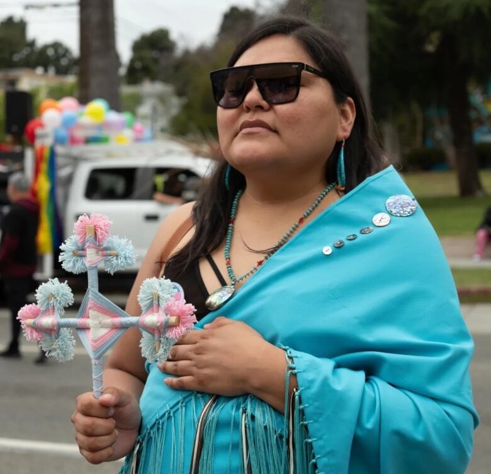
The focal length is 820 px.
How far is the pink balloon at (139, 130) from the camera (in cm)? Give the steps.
Edges: (138, 122), (138, 139)
True size ≈ 26.8 cm
Apparent size = 139 - 122 = 17 px
Distance = focal length · true size / apparent size = 820 · 26.8 / 17 = 1292.7 cm
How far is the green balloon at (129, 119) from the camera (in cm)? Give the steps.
Edges: (127, 111), (131, 128)
True size ≈ 27.5 cm
Apparent size = √((131 - 127)² + (128 - 111)²) = 17 px
Distance = focal length · true size / apparent size = 820 · 27.5 / 17 = 1326.5 cm
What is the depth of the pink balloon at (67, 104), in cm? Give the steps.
Edges: (58, 104), (79, 104)
True size ≈ 31.3 cm
Apparent size = 79 - 58 = 21 px
Distance = focal length · true size / apparent size = 820 · 31.3 / 21 = 1222.2 cm
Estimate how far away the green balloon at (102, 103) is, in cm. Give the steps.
Edges: (94, 99), (108, 109)
True size ≈ 33.6 cm
Apparent size = √((108 - 94)² + (109 - 99)²) = 17 px
Distance = focal length · true size / apparent size = 820 · 33.6 / 17 = 1620.7 cm
